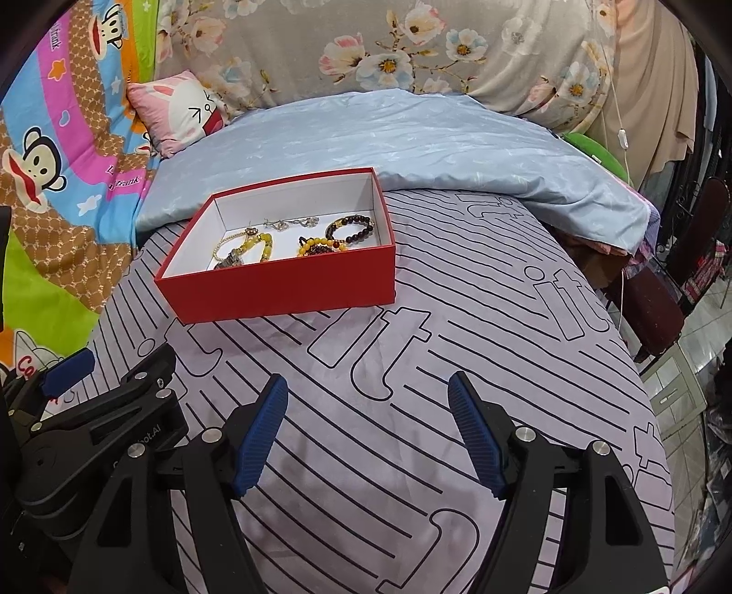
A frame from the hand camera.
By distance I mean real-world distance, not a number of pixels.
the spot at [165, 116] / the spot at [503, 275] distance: 40.9 inches.
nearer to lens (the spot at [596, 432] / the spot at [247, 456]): The spot at [247, 456].
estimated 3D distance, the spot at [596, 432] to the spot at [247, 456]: 9.8 inches.
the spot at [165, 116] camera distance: 22.9 inches.
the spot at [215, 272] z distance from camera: 8.3 inches.
